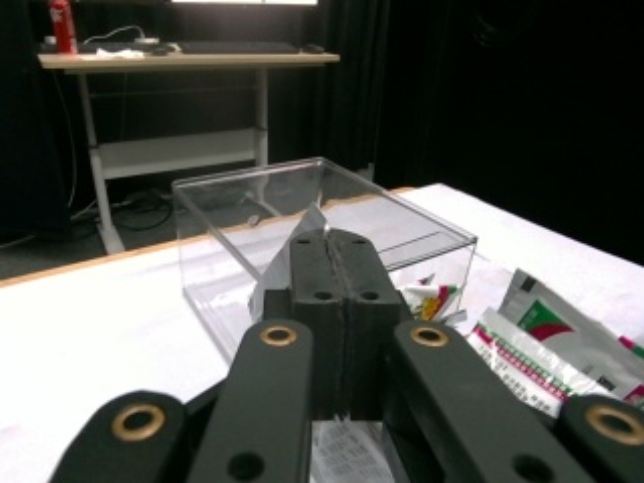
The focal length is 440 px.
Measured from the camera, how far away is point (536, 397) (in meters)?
0.20

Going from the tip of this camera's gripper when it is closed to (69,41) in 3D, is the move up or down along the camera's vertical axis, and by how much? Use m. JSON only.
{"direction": "up", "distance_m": 0.589}

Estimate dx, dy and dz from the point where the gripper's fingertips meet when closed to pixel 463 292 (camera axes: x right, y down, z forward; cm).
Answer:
(9.8, 2.8, 20.0)

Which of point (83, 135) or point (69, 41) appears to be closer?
point (69, 41)

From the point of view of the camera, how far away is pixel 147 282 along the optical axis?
1.363 feet

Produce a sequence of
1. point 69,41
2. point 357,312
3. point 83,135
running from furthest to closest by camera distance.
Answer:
point 83,135 > point 69,41 > point 357,312

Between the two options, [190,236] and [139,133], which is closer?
[190,236]

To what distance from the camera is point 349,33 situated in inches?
86.10

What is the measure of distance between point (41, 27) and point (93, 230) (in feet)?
2.52

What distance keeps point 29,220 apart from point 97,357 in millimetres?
1434

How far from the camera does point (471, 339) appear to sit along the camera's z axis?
22.4 centimetres

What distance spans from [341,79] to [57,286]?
208.6cm

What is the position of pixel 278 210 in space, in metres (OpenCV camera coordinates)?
(-0.043, -0.031, 0.430)

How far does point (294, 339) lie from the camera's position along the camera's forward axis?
0.07 meters

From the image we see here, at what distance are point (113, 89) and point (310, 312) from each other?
185.2cm

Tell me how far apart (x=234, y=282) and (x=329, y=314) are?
20.7 centimetres

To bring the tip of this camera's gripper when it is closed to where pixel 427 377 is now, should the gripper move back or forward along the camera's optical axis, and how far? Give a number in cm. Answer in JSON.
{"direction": "back", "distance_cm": 5.0}

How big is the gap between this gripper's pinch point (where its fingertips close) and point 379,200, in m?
0.27

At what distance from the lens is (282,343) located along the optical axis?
6.9 cm

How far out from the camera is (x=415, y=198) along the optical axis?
65.2cm

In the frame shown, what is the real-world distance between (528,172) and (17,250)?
1778 millimetres

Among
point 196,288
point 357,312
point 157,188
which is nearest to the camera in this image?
point 357,312

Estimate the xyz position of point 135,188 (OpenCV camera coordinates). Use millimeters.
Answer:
(-917, -263, 2078)

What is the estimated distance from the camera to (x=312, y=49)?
5.331 feet

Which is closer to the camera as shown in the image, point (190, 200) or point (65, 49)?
point (190, 200)

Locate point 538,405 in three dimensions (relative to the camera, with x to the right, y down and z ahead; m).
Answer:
(0.096, 0.074, 0.203)

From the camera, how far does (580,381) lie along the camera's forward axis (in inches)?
7.94
